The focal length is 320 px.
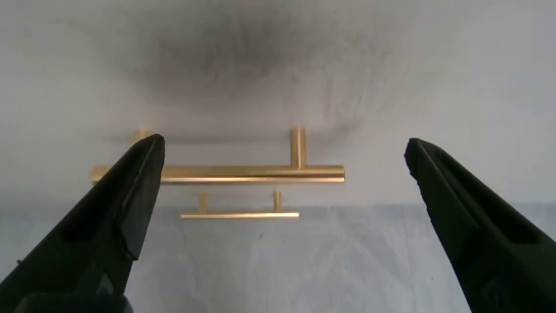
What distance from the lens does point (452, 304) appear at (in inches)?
21.89

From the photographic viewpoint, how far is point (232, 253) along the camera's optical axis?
1.838 ft

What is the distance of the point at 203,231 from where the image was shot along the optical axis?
0.569m

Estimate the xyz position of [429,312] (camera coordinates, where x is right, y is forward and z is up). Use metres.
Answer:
(0.256, 0.551, -0.264)

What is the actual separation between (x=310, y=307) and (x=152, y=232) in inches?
11.92

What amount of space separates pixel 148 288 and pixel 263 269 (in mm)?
199

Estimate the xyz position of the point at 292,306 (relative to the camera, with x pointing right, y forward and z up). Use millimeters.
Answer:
(25, 542, -254)

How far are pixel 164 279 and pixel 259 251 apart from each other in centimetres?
16.9

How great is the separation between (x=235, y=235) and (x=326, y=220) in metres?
0.167

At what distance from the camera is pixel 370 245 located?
57.5cm

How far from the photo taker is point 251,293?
1.785ft

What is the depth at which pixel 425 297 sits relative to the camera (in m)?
0.557

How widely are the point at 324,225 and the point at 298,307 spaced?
0.145 meters

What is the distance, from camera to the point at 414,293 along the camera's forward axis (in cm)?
55.8

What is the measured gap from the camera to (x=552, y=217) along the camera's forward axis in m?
0.604

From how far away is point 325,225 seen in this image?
0.581 m

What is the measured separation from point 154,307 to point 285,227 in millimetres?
259

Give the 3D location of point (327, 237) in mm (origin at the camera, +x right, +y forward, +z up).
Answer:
(89, 576, -144)
